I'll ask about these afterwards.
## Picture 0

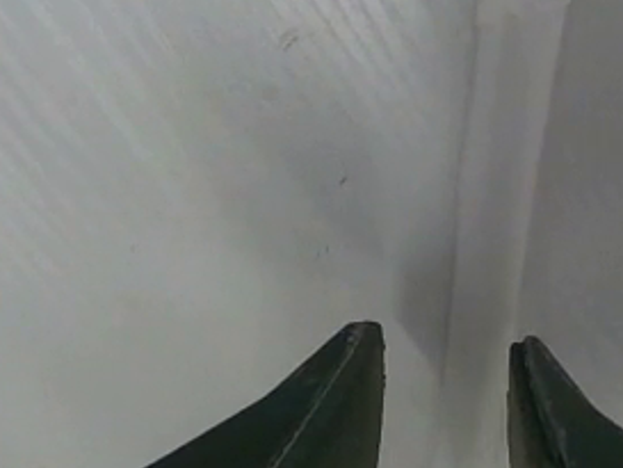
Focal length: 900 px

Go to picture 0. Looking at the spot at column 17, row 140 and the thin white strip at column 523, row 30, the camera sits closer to the thin white strip at column 523, row 30.
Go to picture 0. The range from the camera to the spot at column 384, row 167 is 15.2 cm.
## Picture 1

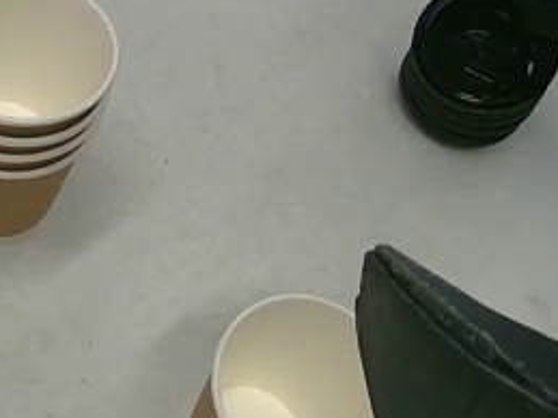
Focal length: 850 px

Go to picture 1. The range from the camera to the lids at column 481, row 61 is 57.5 cm.
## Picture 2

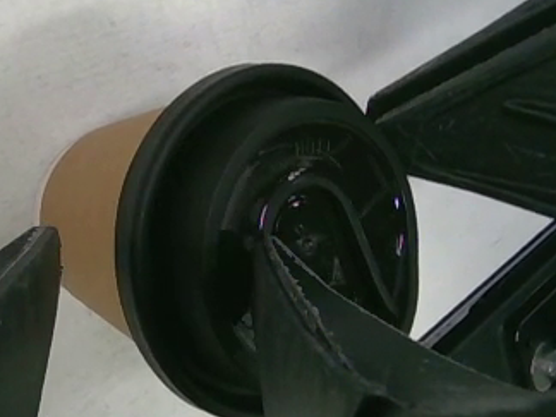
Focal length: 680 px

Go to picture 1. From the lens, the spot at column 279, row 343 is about 41.4 cm away.
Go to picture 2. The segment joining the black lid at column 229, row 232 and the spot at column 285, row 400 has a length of 5.0 cm.
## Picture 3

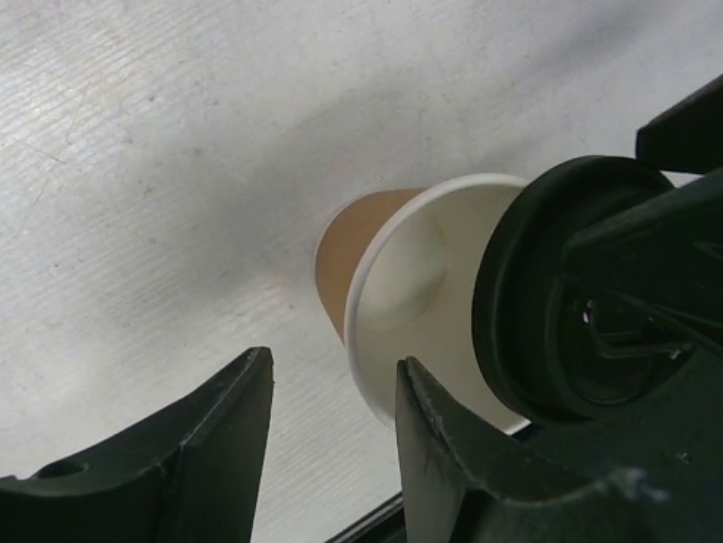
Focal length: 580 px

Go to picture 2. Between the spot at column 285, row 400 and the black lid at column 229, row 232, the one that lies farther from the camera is the black lid at column 229, row 232.
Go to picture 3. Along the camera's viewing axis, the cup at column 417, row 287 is 27.0 cm out.
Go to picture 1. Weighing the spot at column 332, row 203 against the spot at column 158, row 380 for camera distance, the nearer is the spot at column 158, row 380.
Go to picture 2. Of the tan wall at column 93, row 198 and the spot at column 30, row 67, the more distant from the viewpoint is the spot at column 30, row 67.
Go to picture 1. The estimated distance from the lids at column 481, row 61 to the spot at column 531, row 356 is 50.1 cm.
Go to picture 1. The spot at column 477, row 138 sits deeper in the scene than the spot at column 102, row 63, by 20.8 cm.
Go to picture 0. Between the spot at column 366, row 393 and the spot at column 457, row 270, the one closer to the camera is the spot at column 366, row 393.
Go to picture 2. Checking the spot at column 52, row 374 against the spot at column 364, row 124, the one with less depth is the spot at column 364, row 124.
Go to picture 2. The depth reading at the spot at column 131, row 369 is 24.9 cm.
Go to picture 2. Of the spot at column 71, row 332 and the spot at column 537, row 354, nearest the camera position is the spot at column 71, row 332.
